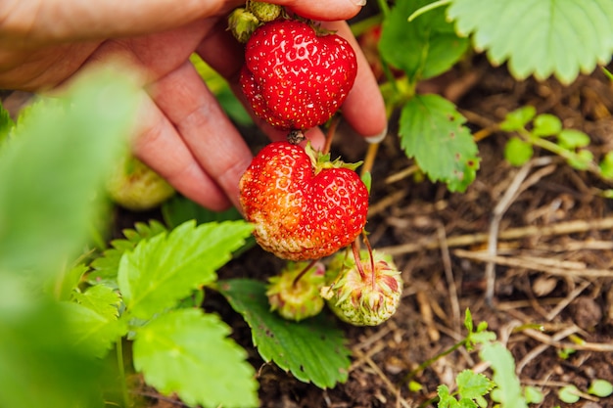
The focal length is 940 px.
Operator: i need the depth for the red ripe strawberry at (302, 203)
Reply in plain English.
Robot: The camera sees the red ripe strawberry at (302, 203) at a depth of 29.4 centimetres.
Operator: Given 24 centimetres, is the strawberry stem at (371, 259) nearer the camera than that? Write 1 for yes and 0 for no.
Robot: 0
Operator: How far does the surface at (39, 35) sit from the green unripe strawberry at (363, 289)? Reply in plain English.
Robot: The segment joining the green unripe strawberry at (363, 289) and the surface at (39, 35) has a length of 12.7 centimetres.
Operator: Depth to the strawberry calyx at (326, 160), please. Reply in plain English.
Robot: The camera sees the strawberry calyx at (326, 160) at a depth of 30.9 centimetres.
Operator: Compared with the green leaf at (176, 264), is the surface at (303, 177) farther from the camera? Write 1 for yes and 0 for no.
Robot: 1
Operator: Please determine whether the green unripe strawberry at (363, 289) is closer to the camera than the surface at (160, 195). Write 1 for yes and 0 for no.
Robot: 1
